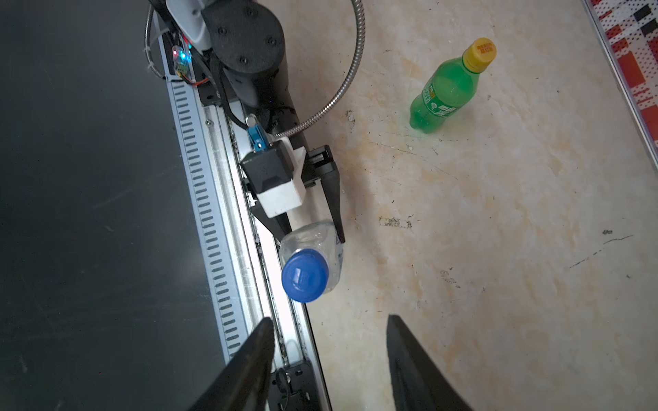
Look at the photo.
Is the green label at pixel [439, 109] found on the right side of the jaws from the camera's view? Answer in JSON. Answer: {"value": true}
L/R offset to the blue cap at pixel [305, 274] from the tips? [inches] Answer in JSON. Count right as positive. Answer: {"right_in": -0.7}
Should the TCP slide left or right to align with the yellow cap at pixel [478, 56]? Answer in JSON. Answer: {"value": "right"}
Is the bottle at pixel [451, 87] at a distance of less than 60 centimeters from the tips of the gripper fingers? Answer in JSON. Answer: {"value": true}
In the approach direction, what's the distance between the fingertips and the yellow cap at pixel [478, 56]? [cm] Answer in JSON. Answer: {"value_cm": 24.6}
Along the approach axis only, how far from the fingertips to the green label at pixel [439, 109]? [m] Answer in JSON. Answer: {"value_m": 0.296}
